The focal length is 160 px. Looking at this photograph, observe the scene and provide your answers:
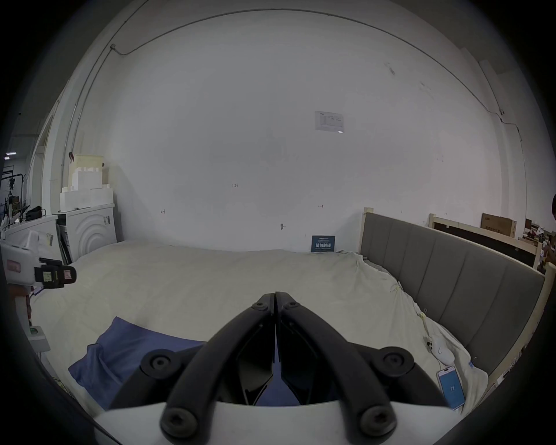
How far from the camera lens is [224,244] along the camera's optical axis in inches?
46.84

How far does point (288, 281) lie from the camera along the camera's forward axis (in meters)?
0.737

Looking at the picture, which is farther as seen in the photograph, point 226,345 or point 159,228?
point 159,228

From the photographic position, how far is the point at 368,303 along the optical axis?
52.4 centimetres

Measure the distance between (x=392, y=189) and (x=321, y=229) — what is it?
2.291 feet

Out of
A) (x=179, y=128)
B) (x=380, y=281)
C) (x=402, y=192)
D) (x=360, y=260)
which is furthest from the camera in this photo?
(x=402, y=192)

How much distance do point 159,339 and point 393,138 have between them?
1828 mm

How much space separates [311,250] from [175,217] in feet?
3.624

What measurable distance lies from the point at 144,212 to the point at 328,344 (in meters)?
1.647

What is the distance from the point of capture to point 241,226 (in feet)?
3.837

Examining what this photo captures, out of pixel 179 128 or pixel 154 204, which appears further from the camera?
pixel 154 204

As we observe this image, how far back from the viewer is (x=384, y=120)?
1.014 meters

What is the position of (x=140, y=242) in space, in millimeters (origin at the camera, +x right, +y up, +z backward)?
(-1187, -171, -1085)

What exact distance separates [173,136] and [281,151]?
35.49 inches

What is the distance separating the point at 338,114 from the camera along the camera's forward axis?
1.022 m

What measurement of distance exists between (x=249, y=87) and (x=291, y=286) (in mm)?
1392

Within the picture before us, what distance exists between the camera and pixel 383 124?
1021 millimetres

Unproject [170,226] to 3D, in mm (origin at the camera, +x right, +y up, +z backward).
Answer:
(-888, -30, -1170)

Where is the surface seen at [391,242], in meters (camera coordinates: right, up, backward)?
(0.584, -0.103, -0.721)

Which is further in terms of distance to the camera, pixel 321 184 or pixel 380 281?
pixel 321 184

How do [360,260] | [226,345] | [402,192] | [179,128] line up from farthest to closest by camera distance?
[402,192] > [179,128] > [360,260] > [226,345]

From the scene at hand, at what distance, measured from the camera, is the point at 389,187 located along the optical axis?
1.115 metres

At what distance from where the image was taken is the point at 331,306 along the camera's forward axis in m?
0.539
